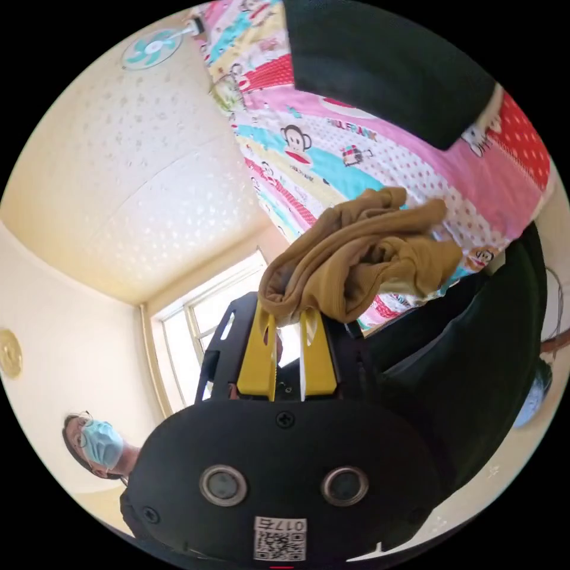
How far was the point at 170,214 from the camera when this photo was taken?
119.3 centimetres

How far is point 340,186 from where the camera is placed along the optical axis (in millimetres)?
414

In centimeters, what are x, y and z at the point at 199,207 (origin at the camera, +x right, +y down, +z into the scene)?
(-77.6, -71.3, 132.3)

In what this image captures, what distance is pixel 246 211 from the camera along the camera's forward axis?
5.398 feet

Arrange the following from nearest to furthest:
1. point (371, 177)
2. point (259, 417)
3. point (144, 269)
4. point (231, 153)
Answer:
point (259, 417) < point (371, 177) < point (231, 153) < point (144, 269)

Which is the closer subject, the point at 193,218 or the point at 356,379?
the point at 356,379

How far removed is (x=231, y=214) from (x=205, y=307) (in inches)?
50.94

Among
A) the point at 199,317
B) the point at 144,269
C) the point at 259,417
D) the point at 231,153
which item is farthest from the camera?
the point at 199,317

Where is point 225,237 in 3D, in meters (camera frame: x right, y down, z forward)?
(-0.687, -0.546, 1.816)

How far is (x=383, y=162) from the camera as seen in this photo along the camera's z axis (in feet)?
0.791

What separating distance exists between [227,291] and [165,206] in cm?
131.0

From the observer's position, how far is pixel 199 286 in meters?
1.973

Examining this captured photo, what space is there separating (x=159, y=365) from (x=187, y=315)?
81.2cm

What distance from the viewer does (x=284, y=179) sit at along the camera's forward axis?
28.89 inches

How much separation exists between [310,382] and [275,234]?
78.02 inches

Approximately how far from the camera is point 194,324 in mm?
2052

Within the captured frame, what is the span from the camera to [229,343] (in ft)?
0.246

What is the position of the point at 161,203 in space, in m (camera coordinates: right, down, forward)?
(-1.013, -0.683, 1.064)

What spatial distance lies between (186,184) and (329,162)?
1.227 metres

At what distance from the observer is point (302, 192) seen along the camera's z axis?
2.121ft

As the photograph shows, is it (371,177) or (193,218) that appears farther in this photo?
(193,218)

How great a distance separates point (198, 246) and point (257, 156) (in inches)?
47.47

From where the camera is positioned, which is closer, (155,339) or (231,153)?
(231,153)
